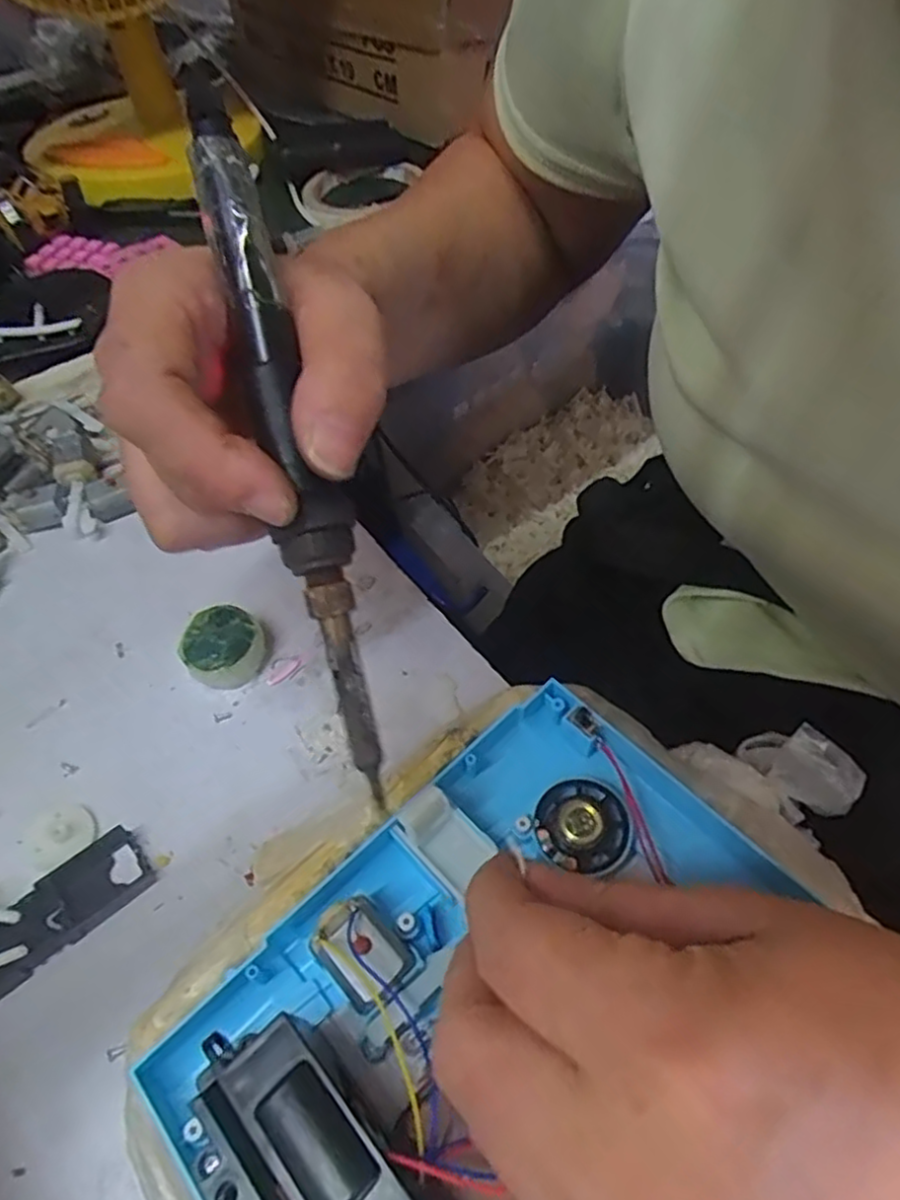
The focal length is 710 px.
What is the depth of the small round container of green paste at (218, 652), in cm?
29.8
